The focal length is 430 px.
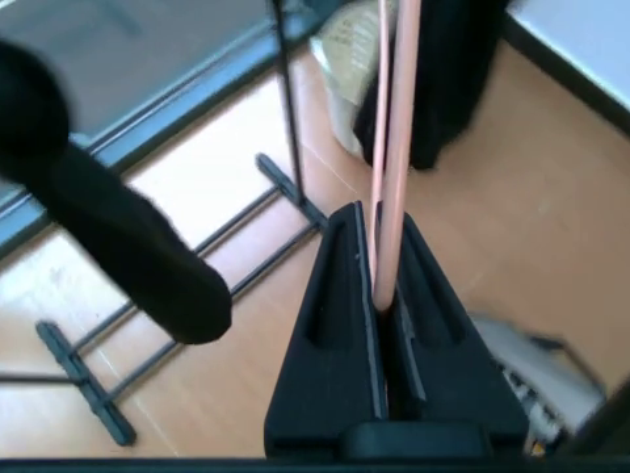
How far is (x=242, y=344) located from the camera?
3.557 feet

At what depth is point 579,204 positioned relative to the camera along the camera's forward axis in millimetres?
1196

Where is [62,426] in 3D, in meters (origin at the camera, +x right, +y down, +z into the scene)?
(-0.600, 0.453, 1.038)

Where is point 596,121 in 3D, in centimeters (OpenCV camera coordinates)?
(86.1, -35.2, 124.6)

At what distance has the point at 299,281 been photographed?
1.114 meters

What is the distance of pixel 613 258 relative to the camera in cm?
115.9

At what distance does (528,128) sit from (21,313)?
1459 mm

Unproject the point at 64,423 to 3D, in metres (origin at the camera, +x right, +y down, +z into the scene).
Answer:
(-0.596, 0.447, 1.041)

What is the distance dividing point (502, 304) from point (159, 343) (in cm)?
89.5

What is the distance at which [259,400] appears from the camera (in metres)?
1.064

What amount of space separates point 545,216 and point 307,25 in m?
0.943

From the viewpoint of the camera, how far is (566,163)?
1202 mm

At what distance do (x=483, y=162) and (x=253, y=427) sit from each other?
3.102 feet

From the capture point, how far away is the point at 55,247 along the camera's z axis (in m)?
1.133

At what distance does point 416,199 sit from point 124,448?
977 millimetres

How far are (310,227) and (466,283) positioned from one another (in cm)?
44.6

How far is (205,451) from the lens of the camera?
1043mm

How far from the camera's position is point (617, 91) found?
1.254 metres
